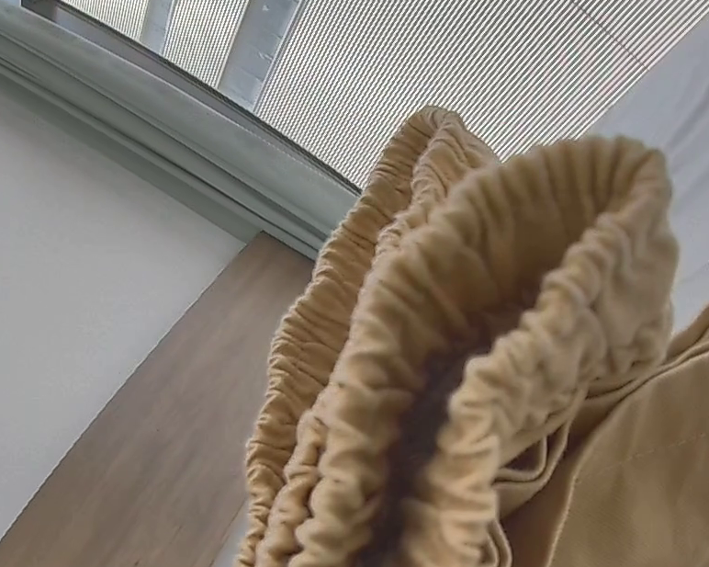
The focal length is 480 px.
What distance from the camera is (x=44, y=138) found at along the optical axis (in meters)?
1.387

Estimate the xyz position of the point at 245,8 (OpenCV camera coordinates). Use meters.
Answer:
(-0.281, -0.757, 1.220)

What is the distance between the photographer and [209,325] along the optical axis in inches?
47.29

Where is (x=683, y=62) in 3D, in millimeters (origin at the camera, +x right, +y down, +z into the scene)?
(553, -390, 703)

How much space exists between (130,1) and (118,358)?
1099mm

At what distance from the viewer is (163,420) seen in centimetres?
99.2

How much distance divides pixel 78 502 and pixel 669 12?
1.606m

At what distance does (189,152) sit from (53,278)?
1.718 ft

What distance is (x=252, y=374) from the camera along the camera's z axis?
1.165m

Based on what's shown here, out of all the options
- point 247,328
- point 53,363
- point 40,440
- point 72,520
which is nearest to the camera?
point 72,520

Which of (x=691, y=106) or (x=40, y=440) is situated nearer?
(x=691, y=106)

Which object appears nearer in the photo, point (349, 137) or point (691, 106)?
point (691, 106)

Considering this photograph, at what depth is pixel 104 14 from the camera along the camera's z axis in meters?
1.369

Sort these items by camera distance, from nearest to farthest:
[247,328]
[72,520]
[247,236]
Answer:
[72,520] → [247,328] → [247,236]

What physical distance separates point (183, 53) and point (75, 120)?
418mm

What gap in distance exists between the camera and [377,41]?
115.7 cm

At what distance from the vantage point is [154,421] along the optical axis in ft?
3.230

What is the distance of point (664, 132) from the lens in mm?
616

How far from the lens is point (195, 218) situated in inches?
58.37

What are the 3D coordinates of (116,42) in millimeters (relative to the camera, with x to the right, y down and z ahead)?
(-734, -794, 1365)

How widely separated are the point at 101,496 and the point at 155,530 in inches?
5.33

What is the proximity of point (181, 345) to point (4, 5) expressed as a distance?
128.5 centimetres
